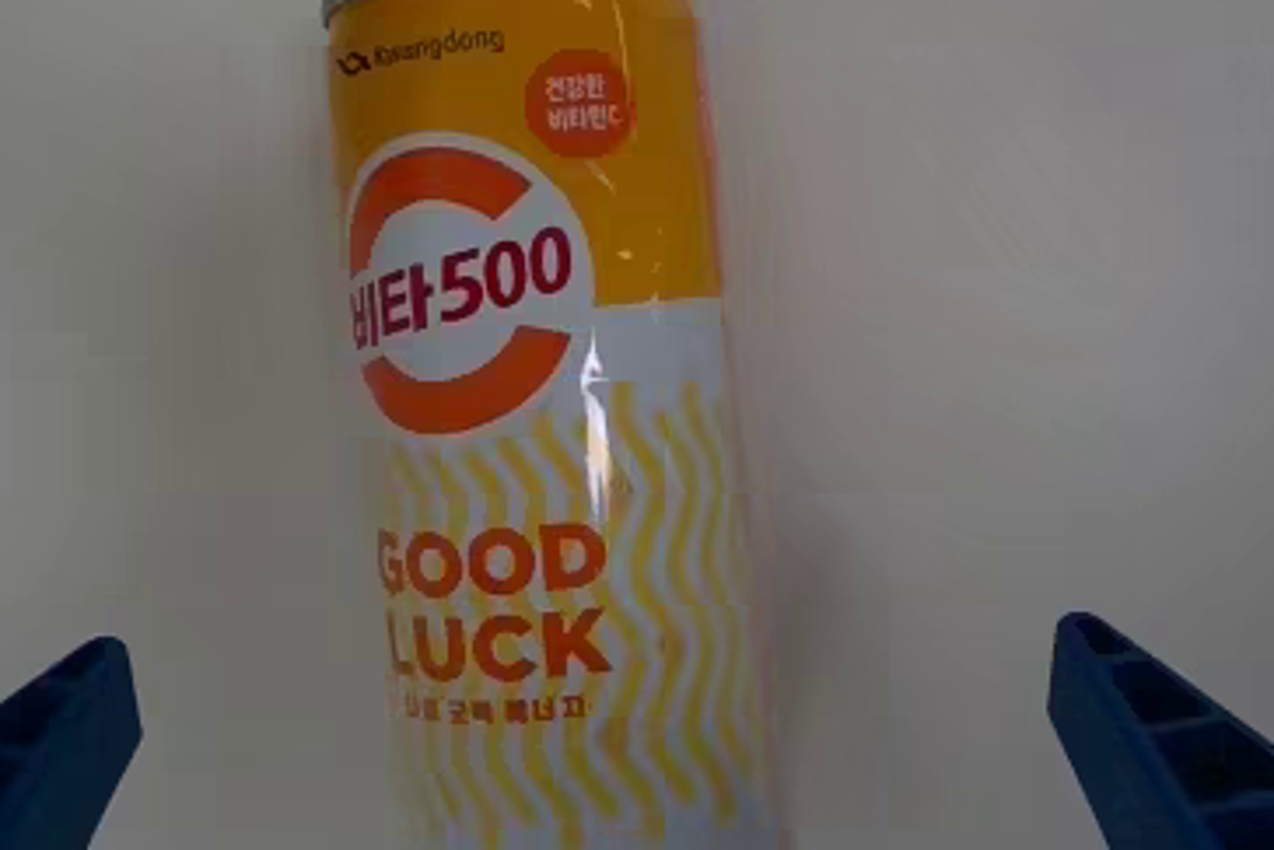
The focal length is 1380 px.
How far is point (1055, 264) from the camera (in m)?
0.203
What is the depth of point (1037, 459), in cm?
20.2
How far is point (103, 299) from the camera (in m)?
0.226
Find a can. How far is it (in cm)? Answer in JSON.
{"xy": [551, 480], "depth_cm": 16.6}
